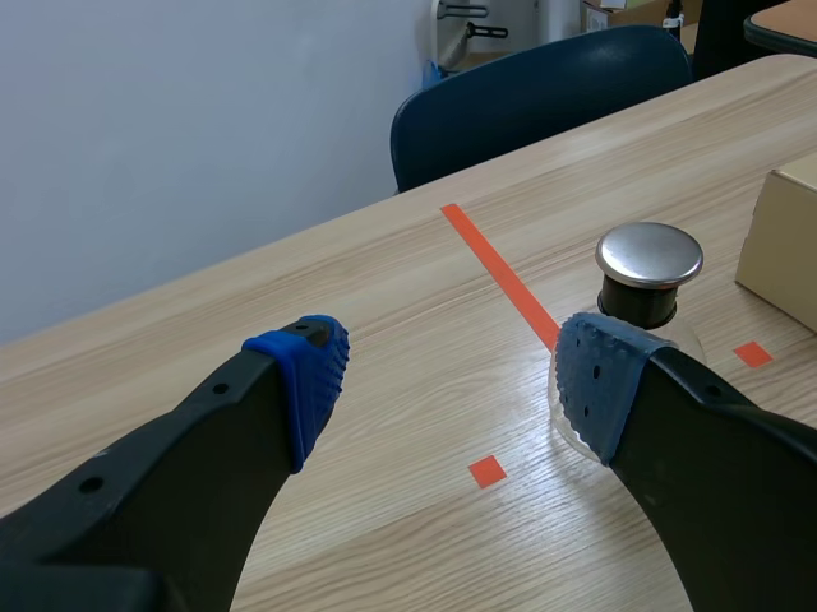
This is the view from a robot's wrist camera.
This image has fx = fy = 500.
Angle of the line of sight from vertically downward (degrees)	47
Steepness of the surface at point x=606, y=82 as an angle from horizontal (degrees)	45
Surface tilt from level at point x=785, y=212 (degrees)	89
